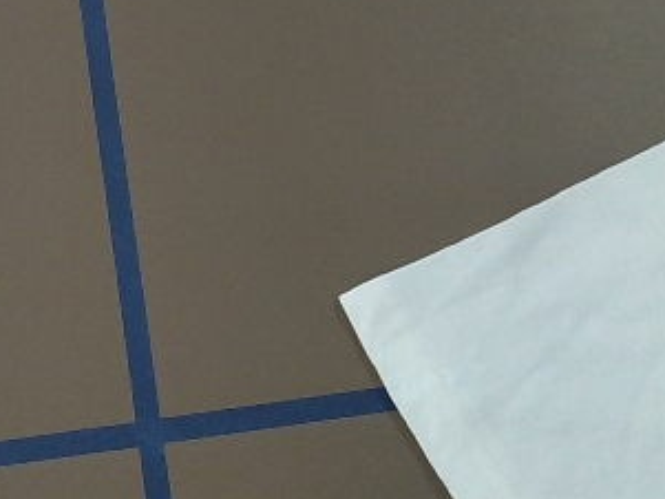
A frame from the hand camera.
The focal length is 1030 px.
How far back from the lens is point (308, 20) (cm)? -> Somewhere near 44.3 centimetres.
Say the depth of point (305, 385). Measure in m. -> The depth is 0.407 metres.
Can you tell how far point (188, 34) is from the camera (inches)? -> It's 17.1 inches away.
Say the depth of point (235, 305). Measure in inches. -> Maybe 16.2 inches.
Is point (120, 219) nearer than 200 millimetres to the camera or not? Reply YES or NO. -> NO.
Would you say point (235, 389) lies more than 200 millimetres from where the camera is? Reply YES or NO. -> YES.
